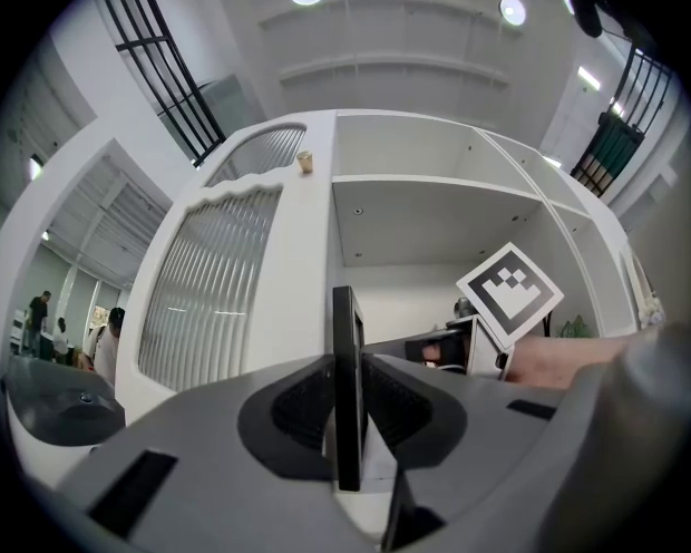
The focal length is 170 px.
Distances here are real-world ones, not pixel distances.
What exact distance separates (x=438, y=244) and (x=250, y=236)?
0.35 m

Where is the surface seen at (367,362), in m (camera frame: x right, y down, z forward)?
(0.014, 0.056, 0.102)

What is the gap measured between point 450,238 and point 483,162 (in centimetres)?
26.9

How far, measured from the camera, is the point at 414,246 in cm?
34.0

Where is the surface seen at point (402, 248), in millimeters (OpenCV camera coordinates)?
(122, -60, 344)

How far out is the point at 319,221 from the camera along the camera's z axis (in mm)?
158

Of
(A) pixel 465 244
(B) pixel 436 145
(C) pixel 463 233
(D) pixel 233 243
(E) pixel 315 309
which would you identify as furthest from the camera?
(B) pixel 436 145

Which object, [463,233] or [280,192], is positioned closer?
[280,192]

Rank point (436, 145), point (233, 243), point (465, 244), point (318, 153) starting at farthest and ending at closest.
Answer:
point (436, 145), point (465, 244), point (318, 153), point (233, 243)

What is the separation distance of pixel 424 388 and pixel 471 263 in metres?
0.46

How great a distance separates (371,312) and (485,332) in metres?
0.28

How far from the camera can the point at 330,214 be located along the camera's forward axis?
18.0cm

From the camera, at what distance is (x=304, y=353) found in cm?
11.0

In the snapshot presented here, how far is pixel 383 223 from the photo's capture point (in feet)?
0.91

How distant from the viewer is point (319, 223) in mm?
157

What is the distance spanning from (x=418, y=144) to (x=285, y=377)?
589 millimetres

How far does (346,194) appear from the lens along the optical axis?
221 mm

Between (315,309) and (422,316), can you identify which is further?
(422,316)

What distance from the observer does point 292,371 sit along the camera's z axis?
0.08m

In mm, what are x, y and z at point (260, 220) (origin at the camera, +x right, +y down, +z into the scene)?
(-95, -62, 170)

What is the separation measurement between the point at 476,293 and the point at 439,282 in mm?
301

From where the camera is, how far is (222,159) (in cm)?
26.6
